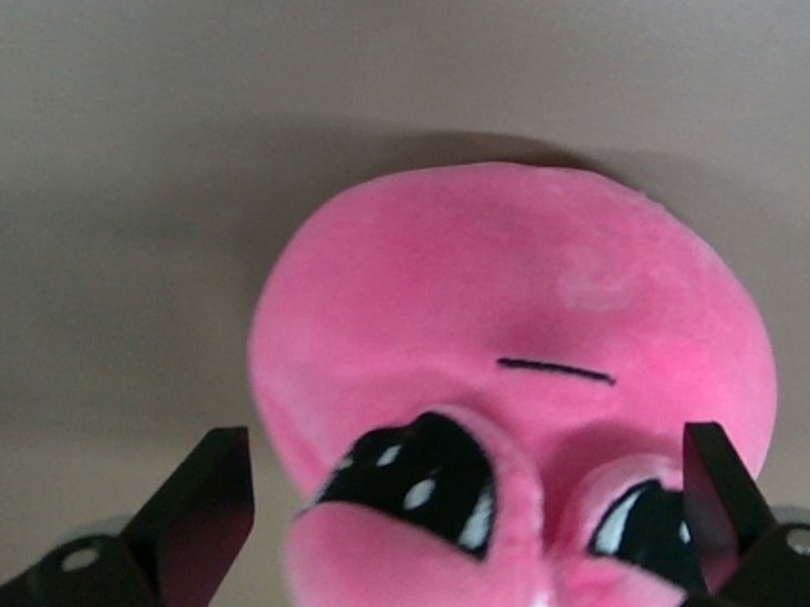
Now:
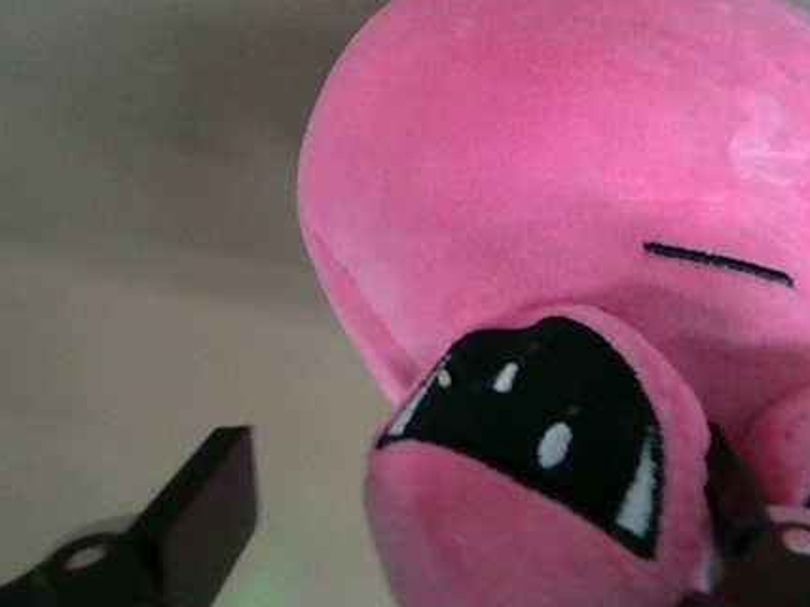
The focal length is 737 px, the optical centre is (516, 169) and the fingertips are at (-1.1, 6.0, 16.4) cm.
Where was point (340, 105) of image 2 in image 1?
[280, 282]
